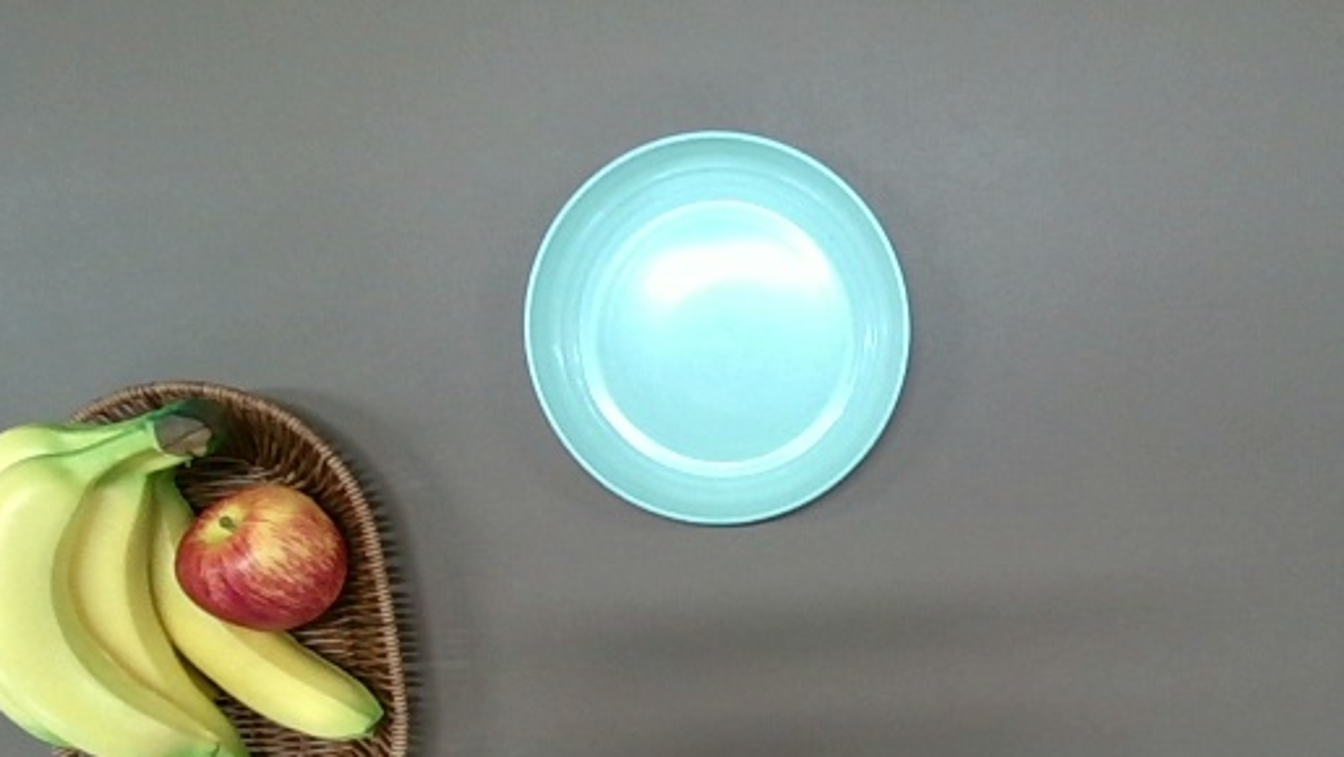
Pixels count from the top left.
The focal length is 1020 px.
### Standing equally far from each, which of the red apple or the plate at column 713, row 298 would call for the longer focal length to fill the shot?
the red apple

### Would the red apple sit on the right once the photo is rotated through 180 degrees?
yes

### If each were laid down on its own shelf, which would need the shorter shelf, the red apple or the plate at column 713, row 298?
the red apple

